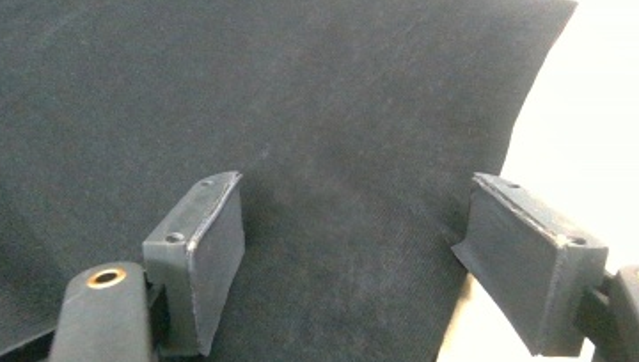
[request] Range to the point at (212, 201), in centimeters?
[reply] 8.3cm
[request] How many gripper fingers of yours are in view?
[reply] Two of my gripper fingers are in view.
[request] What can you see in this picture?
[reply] My two dark gripper fingers are over a piece of dark fabric that lies on a bright, pale surface.
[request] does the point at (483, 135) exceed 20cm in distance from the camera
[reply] no
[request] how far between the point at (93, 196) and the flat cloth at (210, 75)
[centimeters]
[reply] 6.7cm
